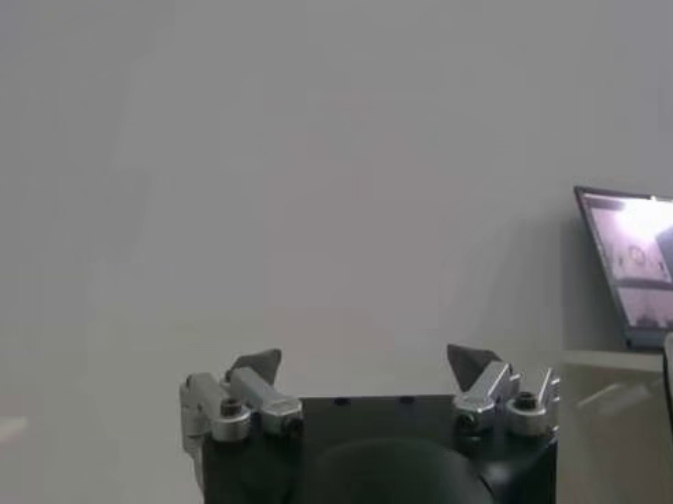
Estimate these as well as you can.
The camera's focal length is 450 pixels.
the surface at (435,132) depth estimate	60.7 centimeters
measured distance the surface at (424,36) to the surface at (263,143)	27.6 centimeters
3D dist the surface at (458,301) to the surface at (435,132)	22.9 centimeters
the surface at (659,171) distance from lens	68.0 centimeters
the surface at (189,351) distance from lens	50.5 centimeters
